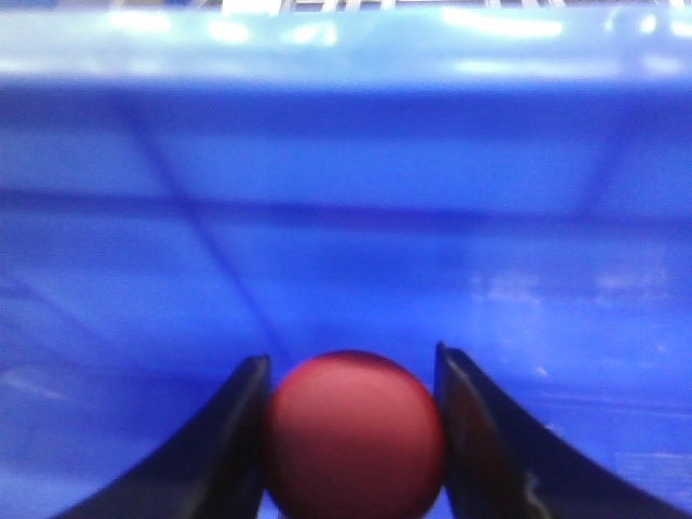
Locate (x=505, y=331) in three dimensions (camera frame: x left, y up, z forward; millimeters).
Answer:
(-45, -23, 147)

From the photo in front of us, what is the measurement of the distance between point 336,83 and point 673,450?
187 mm

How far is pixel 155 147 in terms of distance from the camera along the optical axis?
94 millimetres

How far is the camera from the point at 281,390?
0.331 ft

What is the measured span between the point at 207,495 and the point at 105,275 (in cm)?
9.2

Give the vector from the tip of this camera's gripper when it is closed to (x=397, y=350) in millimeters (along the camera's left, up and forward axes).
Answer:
(-14, -1, 54)

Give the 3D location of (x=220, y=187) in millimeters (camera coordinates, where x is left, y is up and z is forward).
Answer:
(24, 11, 103)

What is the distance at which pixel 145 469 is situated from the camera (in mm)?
73

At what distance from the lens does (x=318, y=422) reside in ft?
0.32

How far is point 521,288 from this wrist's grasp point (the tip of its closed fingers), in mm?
45

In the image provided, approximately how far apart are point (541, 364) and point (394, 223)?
3.54 inches

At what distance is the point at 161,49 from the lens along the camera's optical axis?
7.9 centimetres

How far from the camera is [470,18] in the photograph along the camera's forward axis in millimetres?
75

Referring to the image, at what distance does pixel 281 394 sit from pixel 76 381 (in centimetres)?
15.7

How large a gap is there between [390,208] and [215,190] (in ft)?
0.11

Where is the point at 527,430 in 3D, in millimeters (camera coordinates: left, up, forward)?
(-28, -28, 81)

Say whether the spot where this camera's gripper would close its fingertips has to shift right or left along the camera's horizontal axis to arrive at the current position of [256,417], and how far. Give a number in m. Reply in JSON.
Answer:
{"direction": "left", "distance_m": 0.018}

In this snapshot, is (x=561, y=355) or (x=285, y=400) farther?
(x=561, y=355)

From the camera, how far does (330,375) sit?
0.10m

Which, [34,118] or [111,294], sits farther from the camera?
[111,294]

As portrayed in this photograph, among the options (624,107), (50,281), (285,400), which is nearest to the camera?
(624,107)

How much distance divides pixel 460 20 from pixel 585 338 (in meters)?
0.10

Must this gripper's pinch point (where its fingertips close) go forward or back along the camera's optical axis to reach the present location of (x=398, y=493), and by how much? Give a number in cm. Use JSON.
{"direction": "back", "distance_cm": 2.3}

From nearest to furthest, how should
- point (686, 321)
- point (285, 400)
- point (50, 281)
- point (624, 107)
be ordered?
point (624, 107)
point (285, 400)
point (686, 321)
point (50, 281)

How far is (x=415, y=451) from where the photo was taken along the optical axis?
9.6 centimetres

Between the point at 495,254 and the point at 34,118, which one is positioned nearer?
the point at 34,118

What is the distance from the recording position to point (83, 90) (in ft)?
0.27
